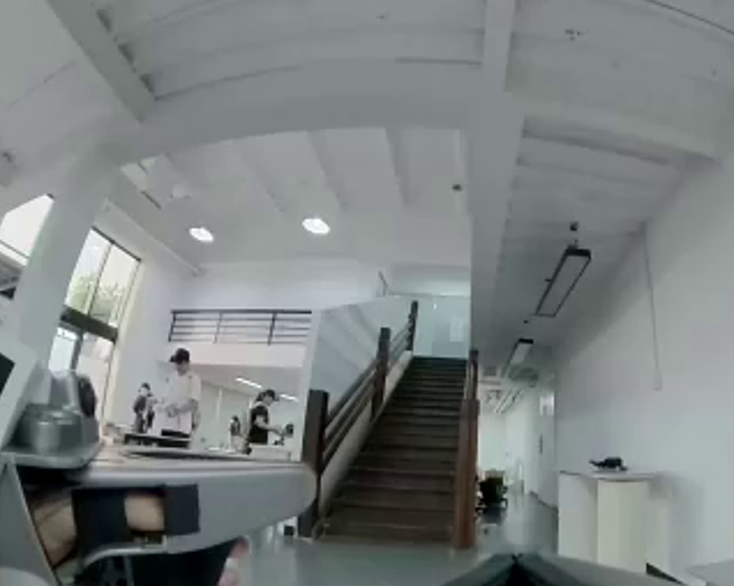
Can you see whether the spot at (675, 347) or the spot at (241, 287) is farther from the camera? Use a full sentence.
As for the spot at (675, 347) and the spot at (241, 287), the farther away is the spot at (241, 287).
Looking at this photo, would you say the spot at (529, 307) is nearer to the camera than the spot at (682, 245)? (Y/N)
N.
i need the depth for the spot at (709, 363)
Answer in m. Use a full sentence.
The spot at (709, 363) has a depth from the camera of 1.08 m.
